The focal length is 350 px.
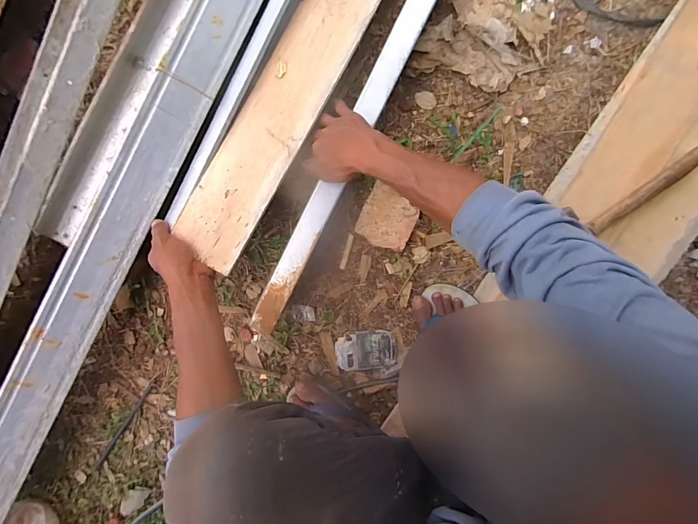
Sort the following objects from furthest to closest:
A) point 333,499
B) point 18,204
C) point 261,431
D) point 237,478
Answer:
point 18,204 → point 333,499 → point 261,431 → point 237,478

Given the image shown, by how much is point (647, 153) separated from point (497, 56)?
26.8 cm

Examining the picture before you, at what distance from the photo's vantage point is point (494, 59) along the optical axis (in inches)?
21.73

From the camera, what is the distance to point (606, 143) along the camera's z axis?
1.746 feet

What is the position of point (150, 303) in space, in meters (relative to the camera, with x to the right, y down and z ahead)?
(-0.340, 0.071, 0.599)

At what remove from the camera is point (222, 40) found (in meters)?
0.473

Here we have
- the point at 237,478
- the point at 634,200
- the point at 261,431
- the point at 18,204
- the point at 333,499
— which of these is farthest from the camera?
the point at 634,200

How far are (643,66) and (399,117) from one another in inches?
14.35

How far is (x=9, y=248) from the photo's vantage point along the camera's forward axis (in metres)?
0.462

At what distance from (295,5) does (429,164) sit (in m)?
0.320

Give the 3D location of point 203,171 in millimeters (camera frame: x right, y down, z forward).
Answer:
(-202, -125, 486)

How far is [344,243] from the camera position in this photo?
0.595 meters

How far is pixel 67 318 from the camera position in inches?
18.90

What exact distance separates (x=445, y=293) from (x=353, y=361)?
19.6 cm

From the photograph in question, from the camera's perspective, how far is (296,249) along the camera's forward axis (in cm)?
50.2

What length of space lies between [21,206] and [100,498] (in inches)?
19.97

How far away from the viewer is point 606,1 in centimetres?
53.3

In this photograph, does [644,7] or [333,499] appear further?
[644,7]

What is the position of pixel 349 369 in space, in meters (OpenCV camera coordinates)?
(0.001, 0.188, 0.611)

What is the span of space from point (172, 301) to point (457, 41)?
22.64 inches

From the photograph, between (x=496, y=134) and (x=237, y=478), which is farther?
(x=496, y=134)

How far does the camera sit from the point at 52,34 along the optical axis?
1.567ft

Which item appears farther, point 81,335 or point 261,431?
point 81,335
